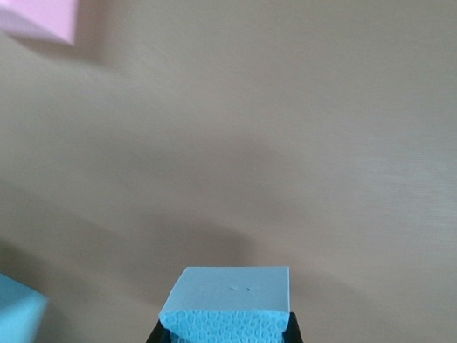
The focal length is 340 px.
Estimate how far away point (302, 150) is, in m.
0.235
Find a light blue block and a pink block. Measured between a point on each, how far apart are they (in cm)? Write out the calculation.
Light blue block: pixel (225, 314), depth ≈ 13.7 cm
Pink block: pixel (45, 17), depth ≈ 21.4 cm
Offset across the image ≈ 20.5 cm
Depth offset = 21.4 - 13.7 = 7.7 cm
Total distance = sqrt(offset across the image^2 + depth offset^2) = sqrt(20.5^2 + 7.7^2) = 21.9 cm
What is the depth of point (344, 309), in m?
0.245
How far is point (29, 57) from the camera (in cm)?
25.0
